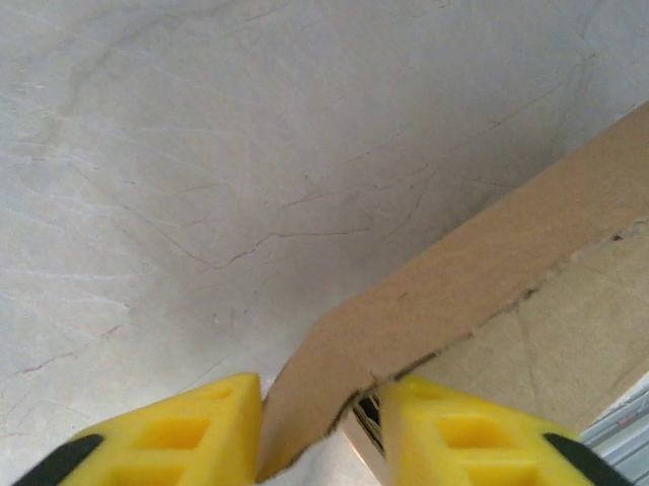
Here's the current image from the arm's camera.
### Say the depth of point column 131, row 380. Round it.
approx. 8 inches

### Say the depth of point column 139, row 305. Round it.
approx. 8 inches

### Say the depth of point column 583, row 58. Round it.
approx. 11 inches

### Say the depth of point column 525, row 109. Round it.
approx. 10 inches

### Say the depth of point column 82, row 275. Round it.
approx. 8 inches

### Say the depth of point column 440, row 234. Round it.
approx. 10 inches

